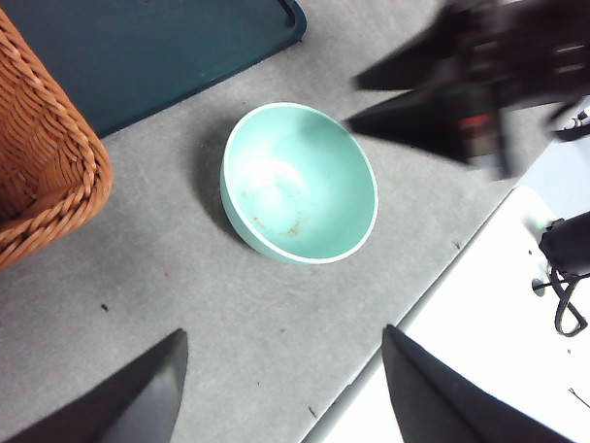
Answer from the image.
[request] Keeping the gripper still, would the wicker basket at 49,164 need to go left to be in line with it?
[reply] no
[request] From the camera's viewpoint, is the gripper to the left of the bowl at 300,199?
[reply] yes
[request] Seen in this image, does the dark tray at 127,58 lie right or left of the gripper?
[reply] left
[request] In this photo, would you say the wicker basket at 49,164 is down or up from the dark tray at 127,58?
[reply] down
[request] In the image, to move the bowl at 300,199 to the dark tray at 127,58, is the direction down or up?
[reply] up
